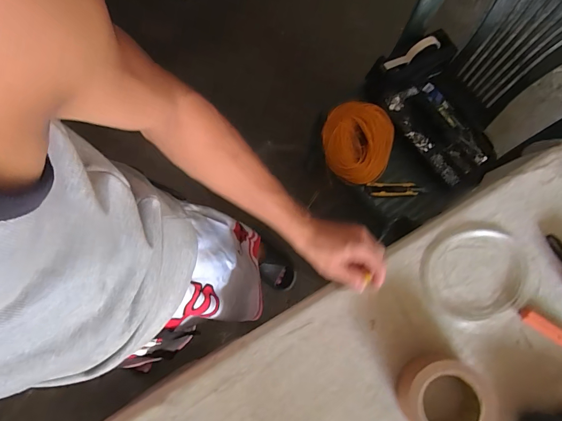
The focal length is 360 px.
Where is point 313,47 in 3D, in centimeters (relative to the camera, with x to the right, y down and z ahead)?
(18.5, -93.3, 203.1)

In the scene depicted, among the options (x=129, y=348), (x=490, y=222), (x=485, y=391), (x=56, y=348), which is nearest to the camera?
(x=56, y=348)

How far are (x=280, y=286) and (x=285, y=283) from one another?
0.020 m

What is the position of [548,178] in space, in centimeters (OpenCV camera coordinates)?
(41.9, -5.0, 55.6)

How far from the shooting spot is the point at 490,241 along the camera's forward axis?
1.770 feet

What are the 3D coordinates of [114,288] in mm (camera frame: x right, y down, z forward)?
(-161, 76, 343)

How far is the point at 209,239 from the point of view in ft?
1.614

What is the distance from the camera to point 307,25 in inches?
77.32

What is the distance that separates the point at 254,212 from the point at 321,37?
1.872 m

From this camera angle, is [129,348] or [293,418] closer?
[129,348]

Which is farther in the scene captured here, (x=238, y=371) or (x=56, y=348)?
(x=238, y=371)

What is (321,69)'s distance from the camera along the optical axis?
79.89 inches

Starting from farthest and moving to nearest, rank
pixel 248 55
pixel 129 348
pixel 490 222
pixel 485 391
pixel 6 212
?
pixel 248 55 → pixel 490 222 → pixel 485 391 → pixel 129 348 → pixel 6 212

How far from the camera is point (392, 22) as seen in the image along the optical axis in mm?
1888

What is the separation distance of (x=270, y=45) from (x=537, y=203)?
5.764 ft

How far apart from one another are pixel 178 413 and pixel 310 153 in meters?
1.034

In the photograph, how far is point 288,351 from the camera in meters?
0.515

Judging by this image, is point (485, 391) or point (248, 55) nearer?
point (485, 391)

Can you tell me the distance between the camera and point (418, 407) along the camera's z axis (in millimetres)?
460

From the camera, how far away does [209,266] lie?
1.586 feet

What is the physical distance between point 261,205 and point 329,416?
32.0 cm

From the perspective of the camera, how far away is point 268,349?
1.694 feet

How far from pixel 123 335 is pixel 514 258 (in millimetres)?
545
